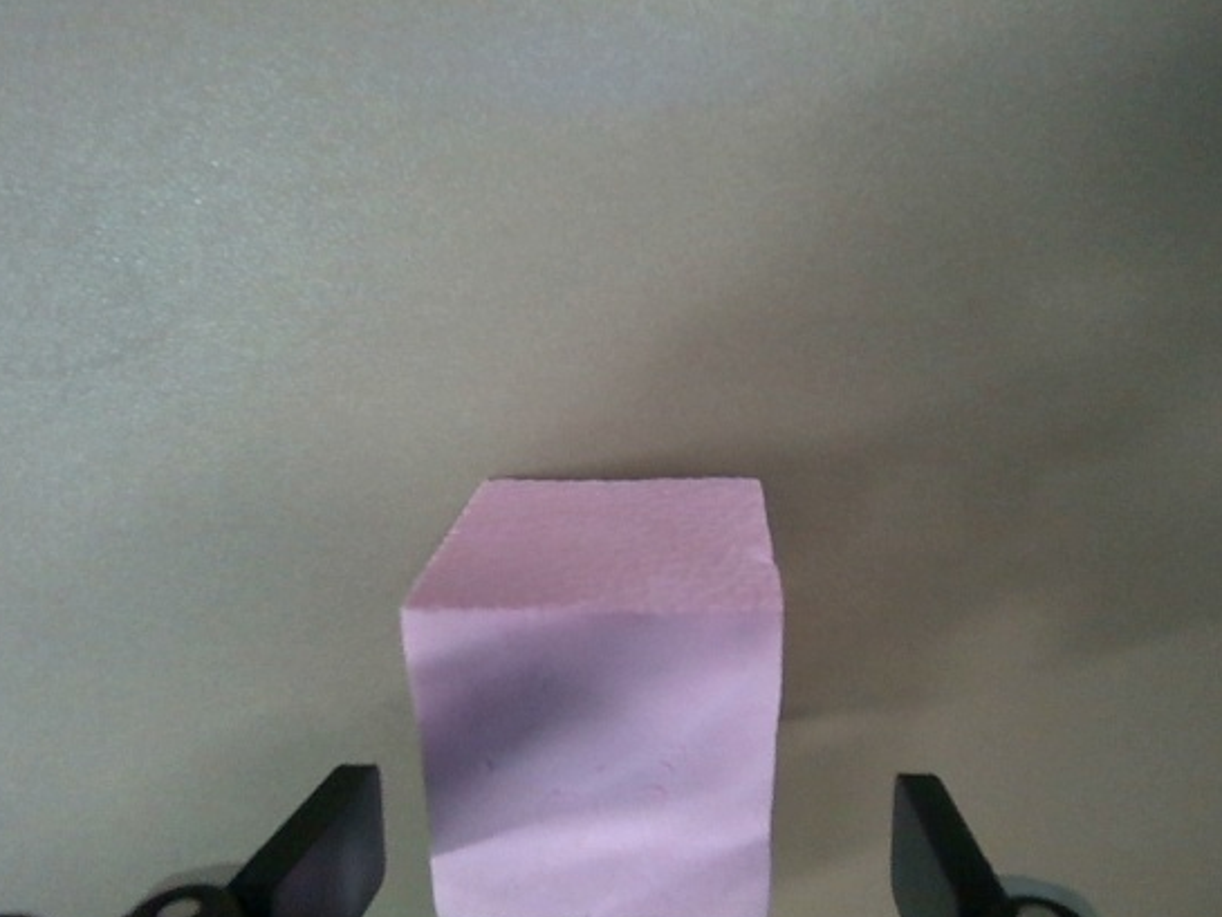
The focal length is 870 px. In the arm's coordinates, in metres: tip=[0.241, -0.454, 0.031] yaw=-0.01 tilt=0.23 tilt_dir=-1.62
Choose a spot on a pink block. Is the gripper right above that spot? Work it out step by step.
Pink block: at (593, 619)
Spot straight below the gripper: (638, 817)
Gap right in the image ≈ -0.003 m
Gap up in the image ≈ 0.052 m
Image right, in the arm's axes = (cos(yaw), sin(yaw)) = (cos(-0.01), sin(-0.01)) = (1.000, -0.010)
Image up, in the arm's axes = (-sin(yaw), cos(yaw)) = (0.010, 1.000)
Move = gap right * image right + gap up * image up = -0.003 * (1.000, -0.010) + 0.052 * (0.010, 1.000) = (-0.002, 0.052) m
New position = tip + move = (0.241, -0.454) + (-0.002, 0.052) = (0.239, -0.402) m
Length of the move = sqrt((-0.002)^2 + 0.052^2) = 0.052 m
Lined up (within 0.02 m)? 0.052 >= 0.02, so no
